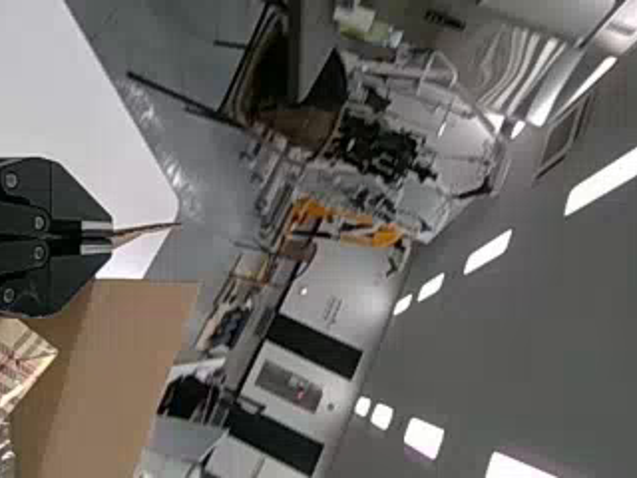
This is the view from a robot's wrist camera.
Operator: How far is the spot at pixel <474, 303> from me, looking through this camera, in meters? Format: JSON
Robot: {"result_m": 5.557}
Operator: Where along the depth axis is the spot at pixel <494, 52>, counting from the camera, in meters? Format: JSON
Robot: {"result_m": 4.172}
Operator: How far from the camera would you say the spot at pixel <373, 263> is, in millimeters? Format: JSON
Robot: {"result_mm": 9258}
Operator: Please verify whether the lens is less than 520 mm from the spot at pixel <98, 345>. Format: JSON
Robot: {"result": true}
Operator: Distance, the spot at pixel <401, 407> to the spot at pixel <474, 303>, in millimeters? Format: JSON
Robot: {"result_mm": 2207}
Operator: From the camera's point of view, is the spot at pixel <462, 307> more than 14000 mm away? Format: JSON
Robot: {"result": false}
